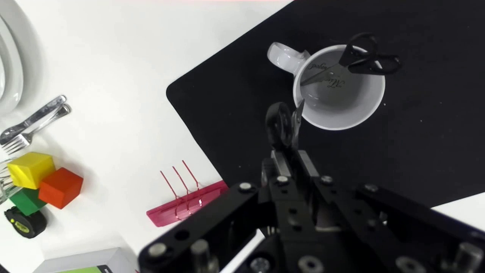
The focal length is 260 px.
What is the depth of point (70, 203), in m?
0.556
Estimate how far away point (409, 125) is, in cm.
36.2
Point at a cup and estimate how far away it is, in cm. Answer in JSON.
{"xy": [348, 110], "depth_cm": 30.8}
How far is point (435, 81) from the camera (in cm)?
33.4
